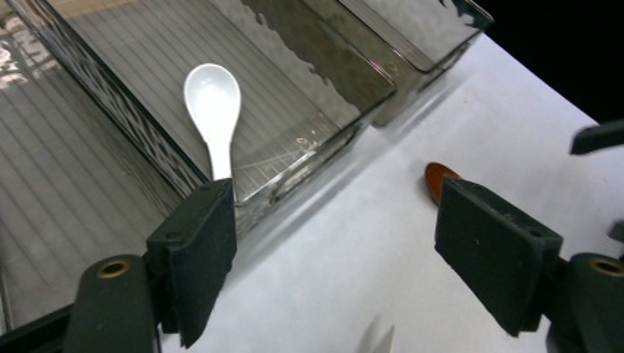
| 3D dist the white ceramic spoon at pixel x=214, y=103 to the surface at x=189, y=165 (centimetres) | 11.0 |
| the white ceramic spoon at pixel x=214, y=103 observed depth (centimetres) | 25.1 |
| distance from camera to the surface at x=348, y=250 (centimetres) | 24.2 |
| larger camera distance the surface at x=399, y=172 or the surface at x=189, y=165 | surface at x=399, y=172 |
